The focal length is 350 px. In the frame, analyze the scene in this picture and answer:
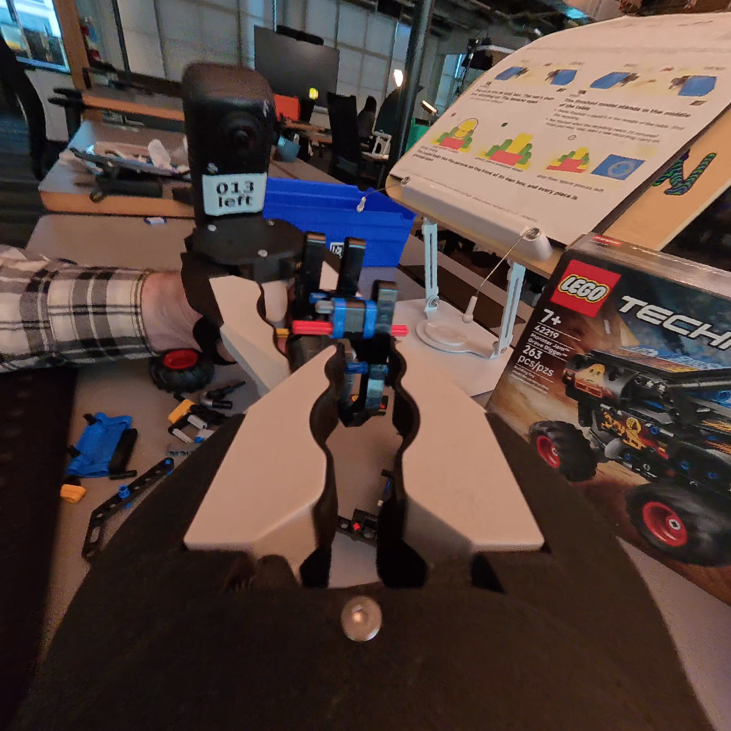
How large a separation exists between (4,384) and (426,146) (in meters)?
0.502

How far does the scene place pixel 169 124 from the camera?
1632mm

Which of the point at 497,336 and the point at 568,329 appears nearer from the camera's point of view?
the point at 568,329

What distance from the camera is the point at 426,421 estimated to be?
0.091 m

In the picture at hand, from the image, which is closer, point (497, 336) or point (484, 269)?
point (497, 336)

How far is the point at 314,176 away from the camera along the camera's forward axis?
4.061 ft

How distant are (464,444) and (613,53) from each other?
511 mm

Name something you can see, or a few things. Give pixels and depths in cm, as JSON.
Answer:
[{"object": "worktop", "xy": [104, 394], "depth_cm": 31.0}]

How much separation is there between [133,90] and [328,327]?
2.954m

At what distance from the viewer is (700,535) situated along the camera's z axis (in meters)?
0.236

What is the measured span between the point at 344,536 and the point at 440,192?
357 millimetres

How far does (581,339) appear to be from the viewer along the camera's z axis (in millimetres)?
238

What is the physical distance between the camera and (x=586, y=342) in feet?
0.777

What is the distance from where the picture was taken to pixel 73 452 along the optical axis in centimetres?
24.3

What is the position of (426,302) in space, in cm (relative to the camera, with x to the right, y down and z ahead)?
(9.6, -9.5, 53.8)

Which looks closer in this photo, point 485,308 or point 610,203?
point 610,203

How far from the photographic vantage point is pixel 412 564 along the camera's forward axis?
214 millimetres

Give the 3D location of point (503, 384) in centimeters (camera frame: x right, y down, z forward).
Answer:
(11.6, 1.7, 28.7)
